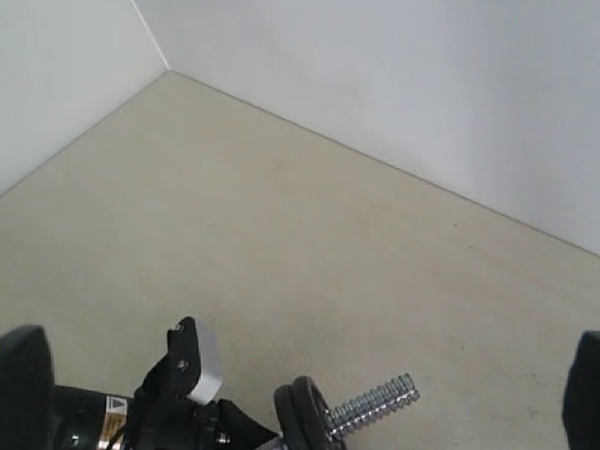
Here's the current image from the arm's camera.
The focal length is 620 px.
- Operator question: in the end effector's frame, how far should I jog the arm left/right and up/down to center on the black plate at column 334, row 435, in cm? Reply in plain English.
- To center the black plate at column 334, row 435 on the tool axis, the gripper moves 1.7 centimeters to the right and 25.5 centimeters down.
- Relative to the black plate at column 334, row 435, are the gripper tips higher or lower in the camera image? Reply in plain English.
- The gripper tips are higher in the camera image.
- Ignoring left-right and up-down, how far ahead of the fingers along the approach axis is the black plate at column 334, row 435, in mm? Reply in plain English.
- Counting only the direction the gripper points, the black plate at column 334, row 435 is ahead of the jaw tips by 279 millimeters.
